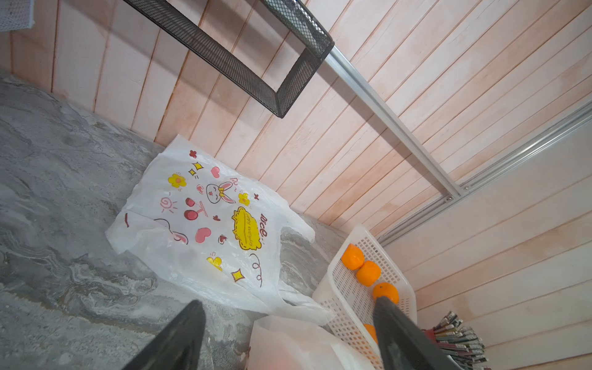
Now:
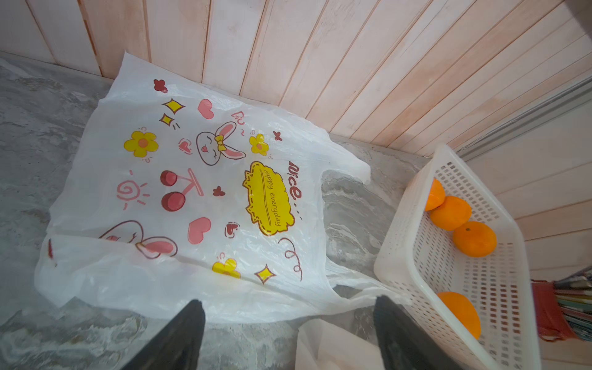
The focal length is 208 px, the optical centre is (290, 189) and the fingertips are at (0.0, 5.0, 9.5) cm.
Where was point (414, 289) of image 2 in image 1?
[339, 310]
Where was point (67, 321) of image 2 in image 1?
[111, 268]
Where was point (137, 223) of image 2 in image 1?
[167, 222]
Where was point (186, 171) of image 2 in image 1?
[199, 202]
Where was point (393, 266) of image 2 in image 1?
[325, 289]
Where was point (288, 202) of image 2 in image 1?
[258, 235]
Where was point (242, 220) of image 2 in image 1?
[229, 236]
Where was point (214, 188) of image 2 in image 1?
[214, 215]
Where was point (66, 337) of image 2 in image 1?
[109, 277]
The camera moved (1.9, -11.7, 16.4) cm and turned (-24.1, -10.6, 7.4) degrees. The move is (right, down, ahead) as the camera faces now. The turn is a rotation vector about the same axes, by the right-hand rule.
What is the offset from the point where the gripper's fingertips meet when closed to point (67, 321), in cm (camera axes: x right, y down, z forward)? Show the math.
In image 1: (111, 268)
Lens distortion: small
With the camera's turn undone = (111, 268) rotated by (24.1, 10.6, -7.4) degrees = (183, 189)
Shift in y = 189 - 321 = -132 px
Pixels from centre = 189 - 189 = 0 px
Depth = (focal length × move down - pixels from centre × move ahead) / shift = (208 × (-11.7) - 0 × 16.4) / (-132) = (-2433.6 - 0) / (-132) = -2433.6 / (-132) = 18.4 cm
Right of the camera ≈ -19.9 cm
Down from the camera ≈ 11.0 cm
From the fingertips = (right, down, depth) - fingertips = (-19.9, 11.0, 18.4) - (0.0, 5.0, 9.5) = (-19.9, 6.0, 8.9) cm
Would the fingertips close on that exact spot? no
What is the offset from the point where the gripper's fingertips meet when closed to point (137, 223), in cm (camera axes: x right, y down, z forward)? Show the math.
In image 1: (167, 222)
Lens distortion: small
With the camera's turn undone = (167, 222) rotated by (24.1, 10.6, -7.4) degrees = (213, 146)
Shift in y = 146 - 223 = -77 px
Pixels from centre = 146 - 189 = -43 px
Depth = (focal length × move down - pixels from centre × move ahead) / shift = (208 × (-11.7) - (-43) × 16.4) / (-77) = (-2433.6 - (-705.2)) / (-77) = -1728.4 / (-77) = 22.4 cm
Right of the camera = (x - centre x) × depth / focal length = (137 - 290) × 22.4 / 208 = -16.5 cm
Down from the camera = (y - centre y) × depth / focal length = (223 - 189) × 22.4 / 208 = 3.7 cm
From the fingertips = (right, down, depth) - fingertips = (-16.5, 3.7, 22.4) - (0.0, 5.0, 9.5) = (-16.5, -1.3, 12.9) cm
Would the fingertips close on that exact spot? no
